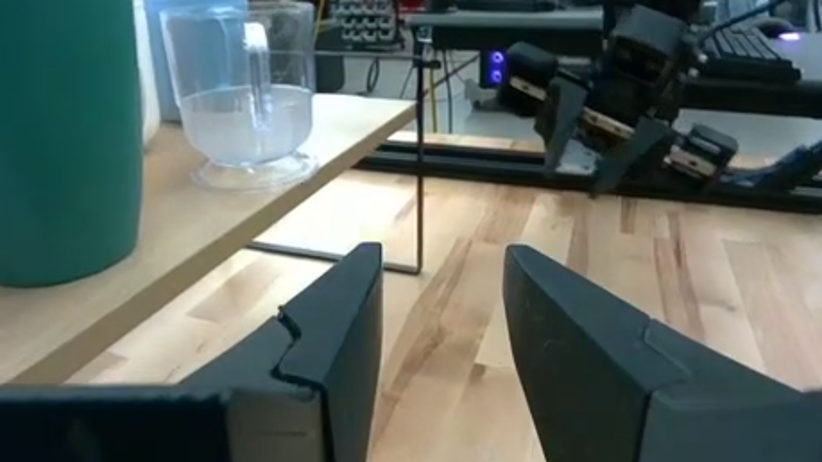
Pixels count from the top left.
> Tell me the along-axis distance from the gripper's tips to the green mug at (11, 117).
6.8cm
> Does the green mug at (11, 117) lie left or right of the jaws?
left
